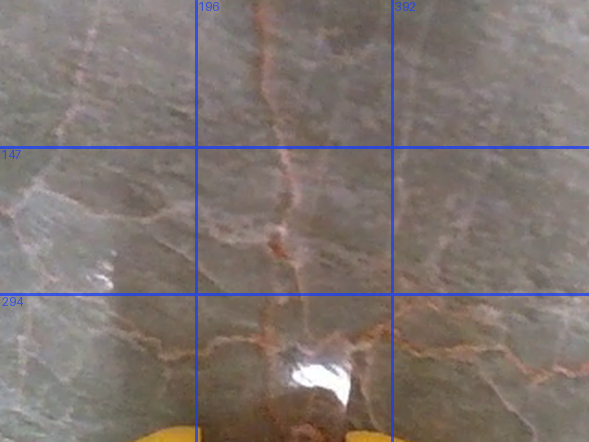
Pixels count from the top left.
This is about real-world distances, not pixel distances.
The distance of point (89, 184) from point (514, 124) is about five centimetres.
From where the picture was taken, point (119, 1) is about seven centimetres away.
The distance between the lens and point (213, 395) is nine centimetres.
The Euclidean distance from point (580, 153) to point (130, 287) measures five centimetres.
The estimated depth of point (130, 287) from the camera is nine centimetres.
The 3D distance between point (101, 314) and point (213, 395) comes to two centimetres.
